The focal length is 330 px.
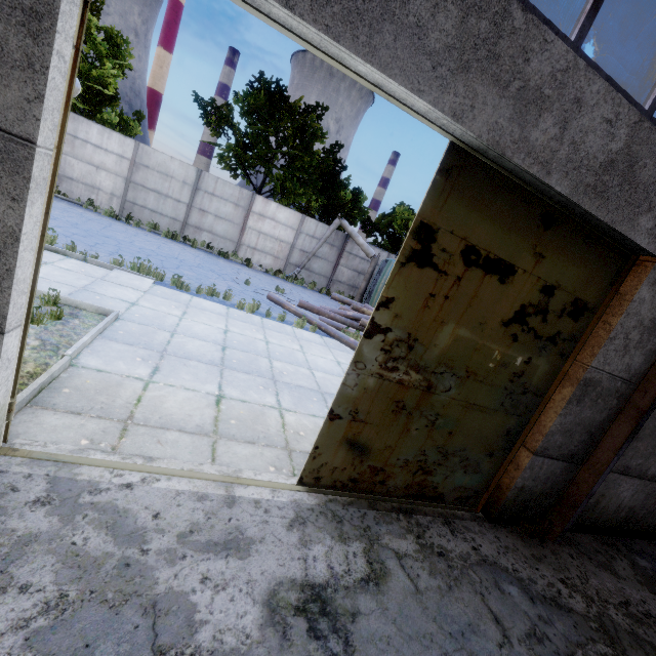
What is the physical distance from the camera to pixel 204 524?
2.91 m

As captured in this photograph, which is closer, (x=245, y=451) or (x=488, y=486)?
(x=245, y=451)

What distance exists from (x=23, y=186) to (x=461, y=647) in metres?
4.80

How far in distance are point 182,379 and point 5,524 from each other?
2842mm

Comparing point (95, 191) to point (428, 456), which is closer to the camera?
point (428, 456)

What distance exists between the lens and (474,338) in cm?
369

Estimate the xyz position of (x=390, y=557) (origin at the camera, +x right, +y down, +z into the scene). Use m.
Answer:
(0.64, 2.35, 3.37)

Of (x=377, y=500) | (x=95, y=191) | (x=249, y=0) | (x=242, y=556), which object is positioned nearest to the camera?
(x=249, y=0)

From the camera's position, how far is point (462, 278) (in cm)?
339

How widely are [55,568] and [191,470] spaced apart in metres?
1.25

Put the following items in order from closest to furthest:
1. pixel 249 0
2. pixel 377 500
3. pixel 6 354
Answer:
pixel 249 0
pixel 6 354
pixel 377 500

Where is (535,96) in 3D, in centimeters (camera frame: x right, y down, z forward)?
(172, -192, 272)

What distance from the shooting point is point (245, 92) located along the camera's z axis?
17.8 metres

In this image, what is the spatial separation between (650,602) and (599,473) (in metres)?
1.75

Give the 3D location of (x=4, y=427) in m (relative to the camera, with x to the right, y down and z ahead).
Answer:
(-2.74, 0.85, 2.78)

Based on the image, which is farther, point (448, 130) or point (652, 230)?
point (652, 230)

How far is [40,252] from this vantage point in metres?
2.46

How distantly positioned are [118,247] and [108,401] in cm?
899

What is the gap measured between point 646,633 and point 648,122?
5523 mm

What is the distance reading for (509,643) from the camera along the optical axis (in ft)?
9.82

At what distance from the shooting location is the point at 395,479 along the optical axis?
13.5ft

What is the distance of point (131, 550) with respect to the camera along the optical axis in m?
2.48

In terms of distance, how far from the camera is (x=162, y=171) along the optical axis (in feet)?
53.7
